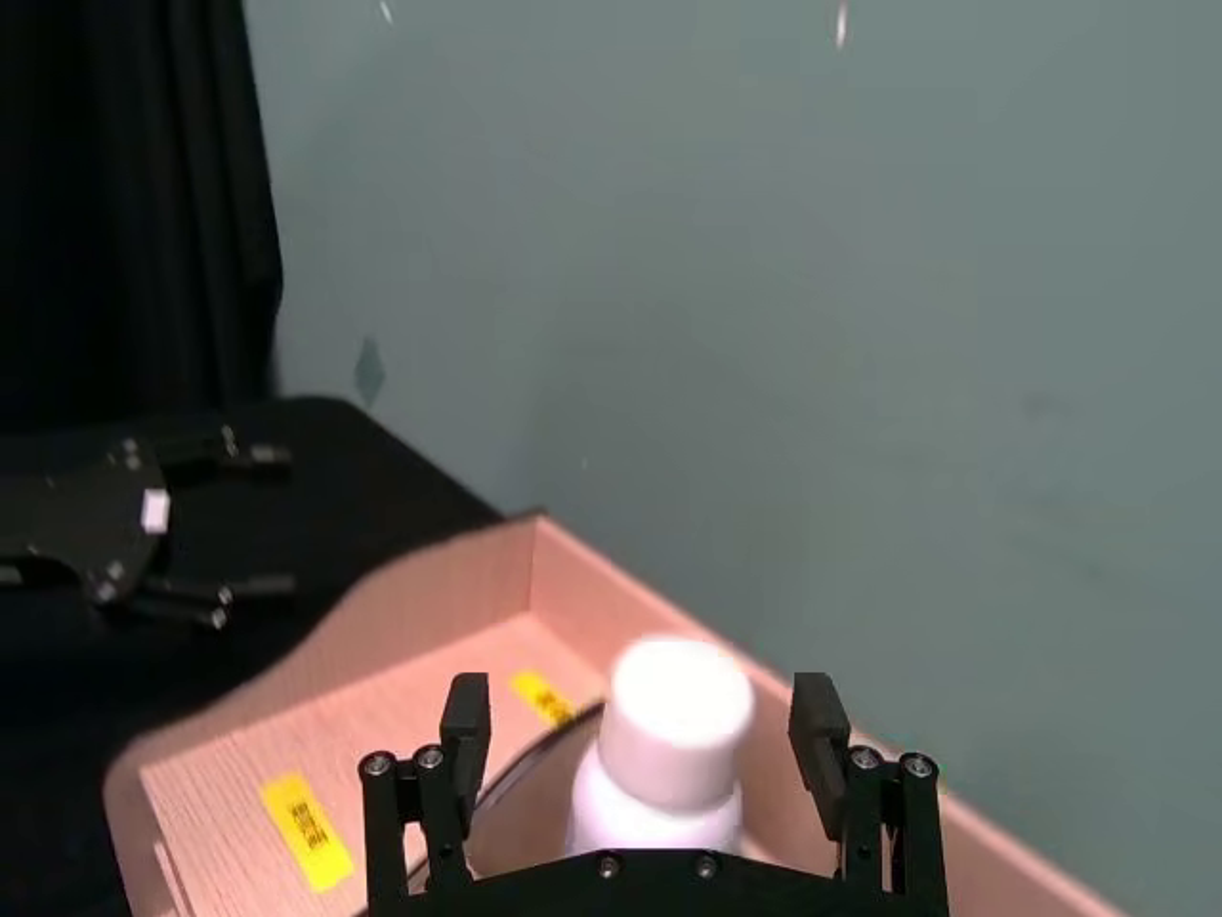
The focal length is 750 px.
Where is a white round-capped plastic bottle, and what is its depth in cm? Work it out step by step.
Pixel: (655, 784)
Edges: (594, 743), (734, 758)
Span in the image = sqrt((734 - 594)^2 + (758 - 743)^2) = 141 px
Real span ≈ 3.5 cm
Distance = focal length * real span / span in the image = 750 * 3.5 / 141 = 18.6 cm
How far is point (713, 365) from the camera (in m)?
0.44
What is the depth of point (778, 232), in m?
0.39
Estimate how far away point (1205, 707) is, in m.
0.29
